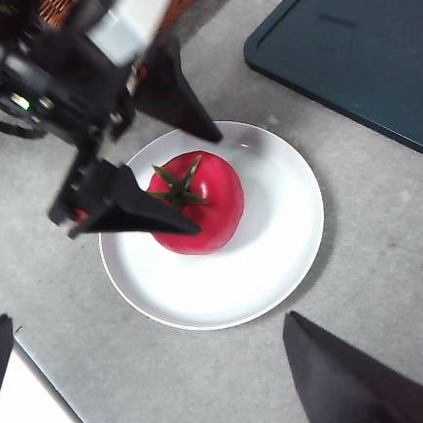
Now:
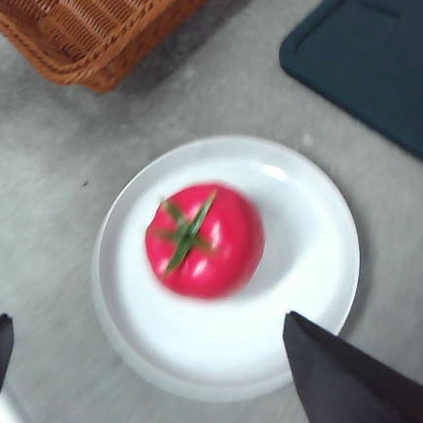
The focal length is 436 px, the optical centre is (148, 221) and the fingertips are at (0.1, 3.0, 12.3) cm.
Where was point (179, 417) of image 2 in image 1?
[183, 359]
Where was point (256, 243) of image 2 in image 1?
[237, 198]
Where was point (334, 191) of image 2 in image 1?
[298, 158]
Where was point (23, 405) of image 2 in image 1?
[41, 369]
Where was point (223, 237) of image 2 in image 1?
[210, 189]
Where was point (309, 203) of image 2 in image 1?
[279, 170]
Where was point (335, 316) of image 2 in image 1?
[307, 256]
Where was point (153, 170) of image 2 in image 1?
[144, 154]
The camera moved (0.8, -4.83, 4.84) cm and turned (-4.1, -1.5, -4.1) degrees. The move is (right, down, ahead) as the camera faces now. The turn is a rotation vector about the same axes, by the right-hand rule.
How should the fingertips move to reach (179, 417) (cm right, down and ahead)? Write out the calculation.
In image 1: (183, 359)
Lens distortion: small
With the camera's turn undone = (183, 359) rotated by (4.1, 1.5, 4.1) degrees = (185, 328)
Shift in y = 328 - 417 = -89 px
Pixels from centre = 328 - 221 = 107 px
Depth = (focal length * move down - pixels from centre * move ahead) / shift = (436 * (-4.83) - 107 * 4.84) / (-89) = (-2105.88 - 517.88) / (-89) = -2623.76 / (-89) = 29.5 cm
Right of the camera = (x - centre x) * depth / focal length = (179 - 148) * 29.5 / 436 = 2.1 cm
Down from the camera = (y - centre y) * depth / focal length = (417 - 221) * 29.5 / 436 = 13.3 cm
From the fingertips = (right, down, depth) - fingertips = (2.1, 13.3, 29.5) - (0.1, 3.0, 12.3) = (2.0, 10.3, 17.2) cm
Between the fingers? no
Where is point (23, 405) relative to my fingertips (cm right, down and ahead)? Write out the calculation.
In image 1: (41, 369)
Lens distortion: small
With the camera's turn undone = (41, 369) rotated by (4.1, 1.5, 4.1) degrees = (46, 327)
Shift in y = 327 - 405 = -78 px
Pixels from centre = 327 - 221 = 106 px
Depth = (focal length * move down - pixels from centre * move ahead) / shift = (436 * (-4.83) - 106 * 4.84) / (-78) = (-2105.88 - 513.04) / (-78) = -2618.92 / (-78) = 33.6 cm
Right of the camera: about -9.5 cm
Down from the camera: about 14.0 cm
From the fingertips = (right, down, depth) - fingertips = (-9.5, 14.0, 33.6) - (0.1, 3.0, 12.3) = (-9.6, 11.0, 21.3) cm
Between the fingers? no
